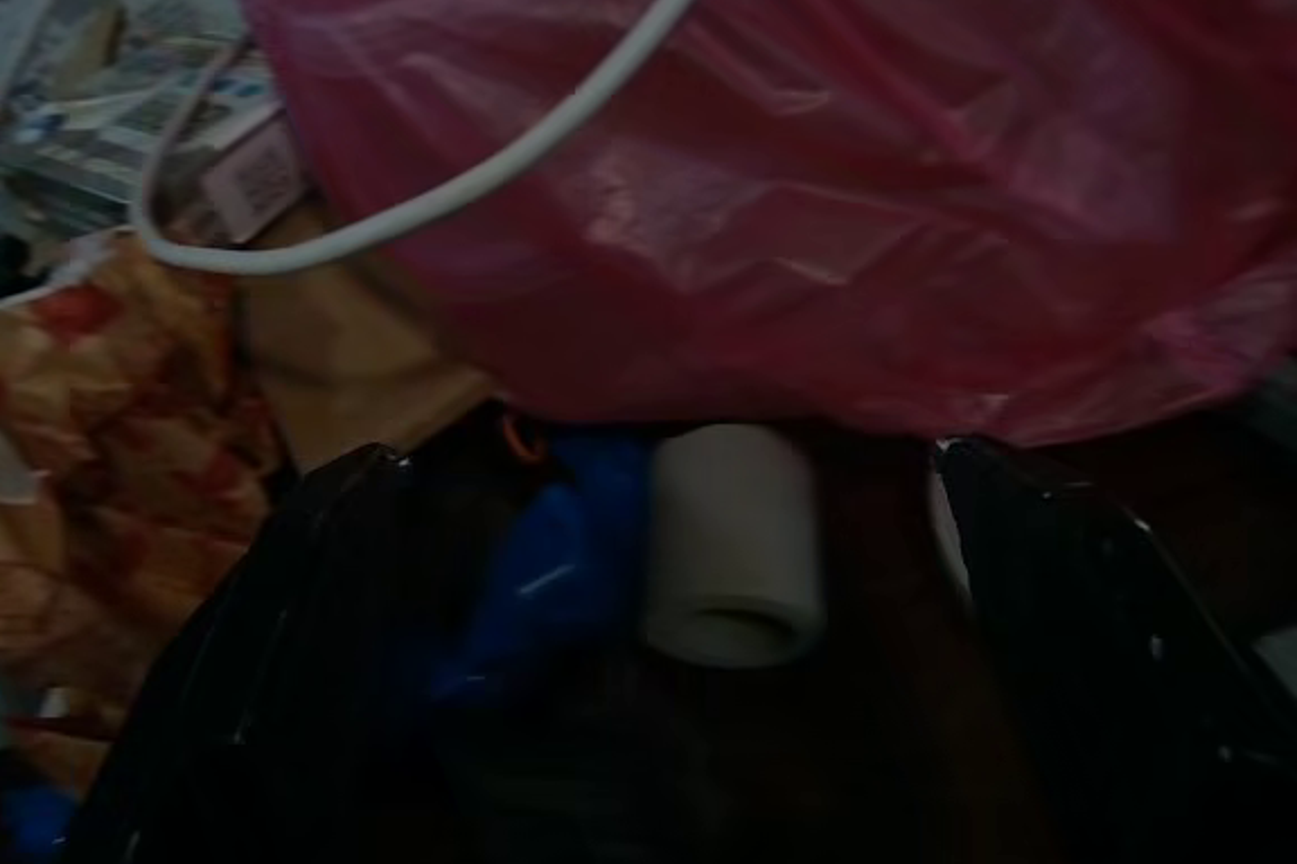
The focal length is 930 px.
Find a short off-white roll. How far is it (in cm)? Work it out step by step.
Position in the image: (731, 551)
Endpoints: (730, 669), (747, 424)
Apparent size = √((747 − 730)² + (669 − 424)²) = 246 px
Real size ≈ 4.4 cm
Distance from the camera = focal length × real size / apparent size = 930 × 4.4 / 246 = 16.6 cm
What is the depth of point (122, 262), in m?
0.157
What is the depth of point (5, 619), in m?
0.133
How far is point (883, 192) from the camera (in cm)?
14.0
